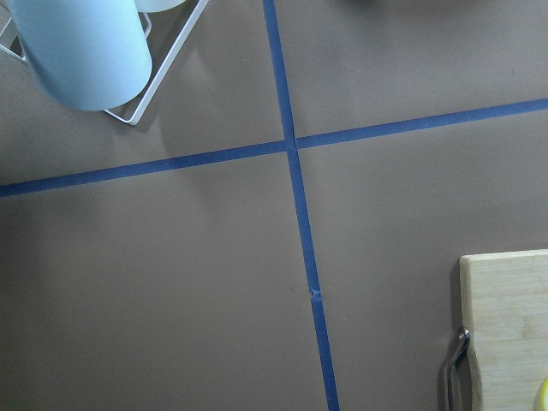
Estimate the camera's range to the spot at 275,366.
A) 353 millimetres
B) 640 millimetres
A
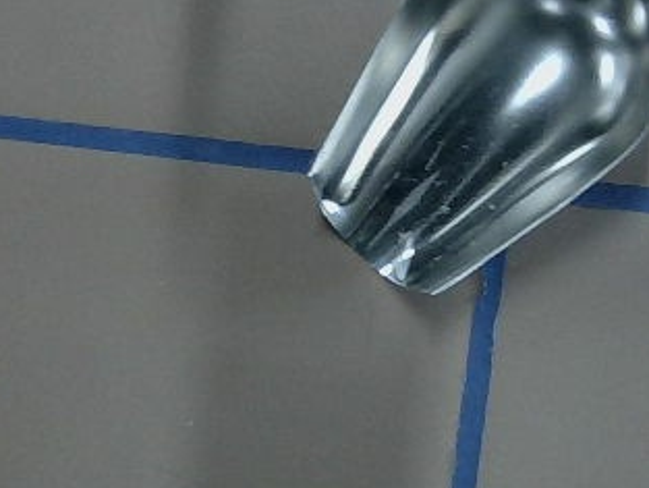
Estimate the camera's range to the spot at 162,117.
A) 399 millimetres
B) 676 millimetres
A
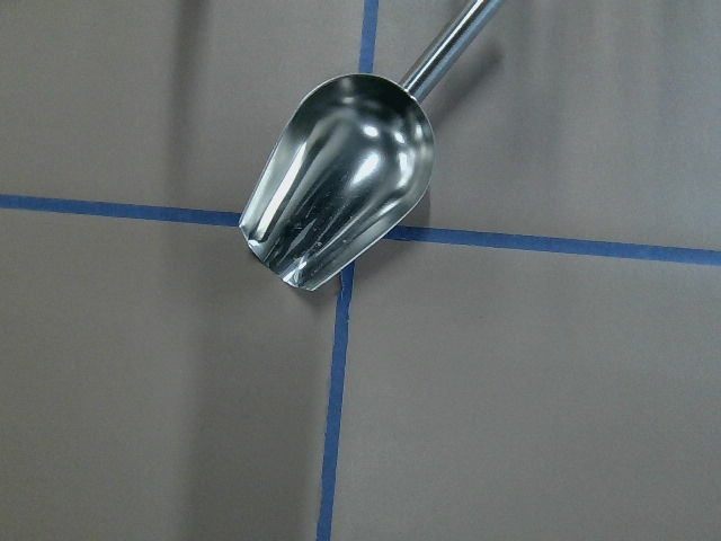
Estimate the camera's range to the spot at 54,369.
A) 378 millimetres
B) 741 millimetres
A
